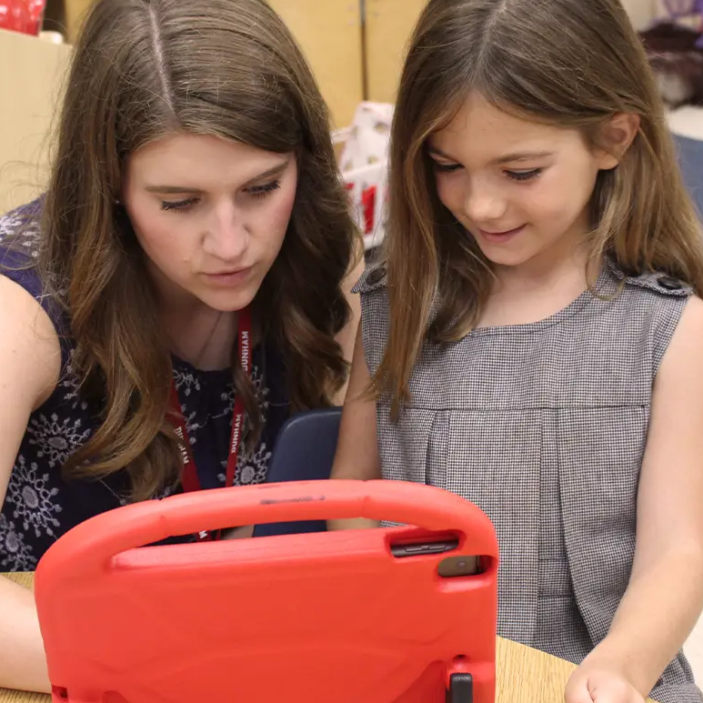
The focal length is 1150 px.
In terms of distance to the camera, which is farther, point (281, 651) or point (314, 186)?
point (314, 186)

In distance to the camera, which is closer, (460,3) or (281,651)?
(281,651)

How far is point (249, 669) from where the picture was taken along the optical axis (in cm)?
68

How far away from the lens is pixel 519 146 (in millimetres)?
1042

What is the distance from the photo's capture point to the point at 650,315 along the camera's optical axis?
1.12m

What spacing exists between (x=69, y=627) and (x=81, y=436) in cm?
63

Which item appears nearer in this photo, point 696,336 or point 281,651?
point 281,651

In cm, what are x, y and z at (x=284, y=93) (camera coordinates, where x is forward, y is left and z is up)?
(111, 6, 25)

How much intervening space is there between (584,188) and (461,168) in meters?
0.12

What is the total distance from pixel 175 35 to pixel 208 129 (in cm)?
12

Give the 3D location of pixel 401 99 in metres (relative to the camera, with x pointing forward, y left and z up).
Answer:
(1.11, -0.05, 0.24)

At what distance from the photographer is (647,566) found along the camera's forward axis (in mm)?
1026

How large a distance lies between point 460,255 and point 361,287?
5.0 inches

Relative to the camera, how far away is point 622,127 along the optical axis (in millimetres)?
1100

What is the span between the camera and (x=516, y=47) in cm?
104

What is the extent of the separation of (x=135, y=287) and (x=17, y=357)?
6.2 inches

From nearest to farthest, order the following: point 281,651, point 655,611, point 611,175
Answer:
point 281,651
point 655,611
point 611,175

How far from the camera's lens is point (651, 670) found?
92cm

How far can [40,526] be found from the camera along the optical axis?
1308 millimetres

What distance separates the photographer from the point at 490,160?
106 cm

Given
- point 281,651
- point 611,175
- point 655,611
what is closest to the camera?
point 281,651

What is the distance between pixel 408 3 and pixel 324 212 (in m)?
2.39

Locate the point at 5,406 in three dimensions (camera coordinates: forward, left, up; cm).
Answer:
(107, 33, -5)
